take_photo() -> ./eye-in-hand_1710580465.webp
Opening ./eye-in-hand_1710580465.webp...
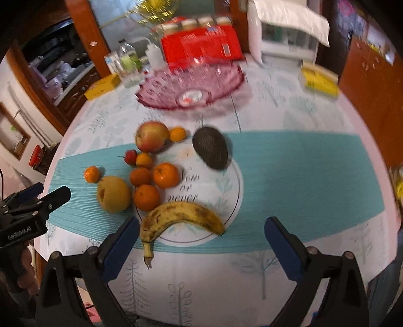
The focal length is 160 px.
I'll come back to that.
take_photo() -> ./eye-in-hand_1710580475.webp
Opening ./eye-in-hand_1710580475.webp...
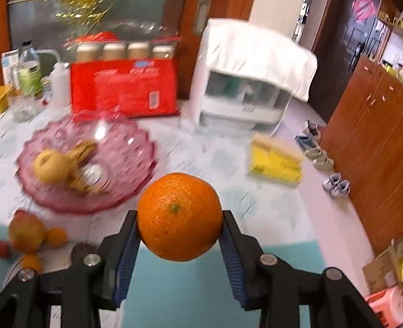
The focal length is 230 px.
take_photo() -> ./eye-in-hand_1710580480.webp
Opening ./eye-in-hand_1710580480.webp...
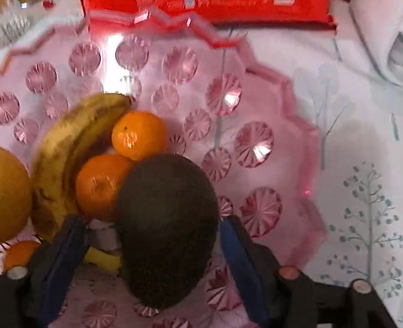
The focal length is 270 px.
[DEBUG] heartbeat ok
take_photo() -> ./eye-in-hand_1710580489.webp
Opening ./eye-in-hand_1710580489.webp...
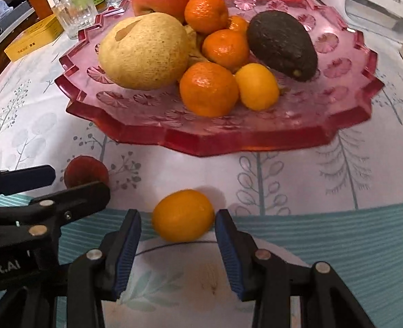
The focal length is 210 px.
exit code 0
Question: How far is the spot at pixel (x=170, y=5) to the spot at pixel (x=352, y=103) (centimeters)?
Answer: 18.0 cm.

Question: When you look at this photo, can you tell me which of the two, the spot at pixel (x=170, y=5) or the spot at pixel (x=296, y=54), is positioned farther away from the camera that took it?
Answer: The spot at pixel (x=170, y=5).

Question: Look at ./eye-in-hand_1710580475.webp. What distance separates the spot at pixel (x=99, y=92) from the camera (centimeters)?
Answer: 50.1 cm.

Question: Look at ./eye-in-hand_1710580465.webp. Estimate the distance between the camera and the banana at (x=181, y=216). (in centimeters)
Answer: 21.8 cm.

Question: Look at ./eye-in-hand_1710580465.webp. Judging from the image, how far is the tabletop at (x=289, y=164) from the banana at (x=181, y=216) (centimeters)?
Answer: 21.7 cm.

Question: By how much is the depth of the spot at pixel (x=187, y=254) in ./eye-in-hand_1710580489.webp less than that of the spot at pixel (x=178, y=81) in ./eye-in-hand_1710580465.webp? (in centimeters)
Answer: 28.0 cm.

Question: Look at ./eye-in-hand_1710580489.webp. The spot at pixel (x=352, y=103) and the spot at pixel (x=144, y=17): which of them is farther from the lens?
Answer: The spot at pixel (x=144, y=17).

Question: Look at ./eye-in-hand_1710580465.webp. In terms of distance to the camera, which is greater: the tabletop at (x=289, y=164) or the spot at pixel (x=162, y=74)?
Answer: The spot at pixel (x=162, y=74).

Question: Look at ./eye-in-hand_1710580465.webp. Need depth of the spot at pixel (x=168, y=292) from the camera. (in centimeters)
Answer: 18.5 cm.

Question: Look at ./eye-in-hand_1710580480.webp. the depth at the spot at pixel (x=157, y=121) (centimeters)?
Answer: 18.0 cm.

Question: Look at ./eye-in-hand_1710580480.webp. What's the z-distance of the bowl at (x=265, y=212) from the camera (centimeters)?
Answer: 14.4 cm.

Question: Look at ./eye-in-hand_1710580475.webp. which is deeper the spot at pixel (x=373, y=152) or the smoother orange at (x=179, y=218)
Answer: The spot at pixel (x=373, y=152).

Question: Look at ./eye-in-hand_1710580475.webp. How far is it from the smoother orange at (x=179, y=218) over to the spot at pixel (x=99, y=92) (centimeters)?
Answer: 50.8 cm.

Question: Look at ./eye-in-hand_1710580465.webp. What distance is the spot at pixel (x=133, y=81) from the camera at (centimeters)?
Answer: 48.4 cm.

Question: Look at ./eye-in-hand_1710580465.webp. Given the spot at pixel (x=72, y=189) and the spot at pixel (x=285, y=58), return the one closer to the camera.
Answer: The spot at pixel (x=72, y=189).

